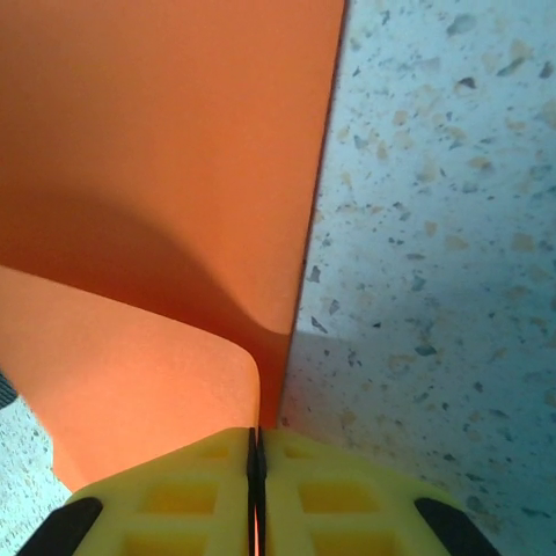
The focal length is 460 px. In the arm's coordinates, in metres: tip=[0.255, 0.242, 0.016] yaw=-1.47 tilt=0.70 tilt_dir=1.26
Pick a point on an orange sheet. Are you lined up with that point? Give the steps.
Orange sheet: pixel (144, 162)
Spot straight below the gripper: (282, 431)
Gap right in the picture ≈ -0.034 m
Gap up in the picture ≈ 0.059 m
Picture right, in the arm's axes = (cos(yaw), sin(yaw)) = (cos(-1.47), sin(-1.47)) = (0.101, -0.995)
Picture up, in the arm's axes = (-sin(yaw), cos(yaw)) = (0.995, 0.101)
Move = gap right · picture right + gap up · picture up = -0.034 · (0.101, -0.995) + 0.059 · (0.995, 0.101) = (0.055, 0.040) m
Target = tip + move = (0.255, 0.242) + (0.055, 0.040) = (0.310, 0.282) m
Length of the move = √(0.055² + 0.040²) = 0.068 m
Lined up (within 0.02 m)? 0.068 ≥ 0.02, so no
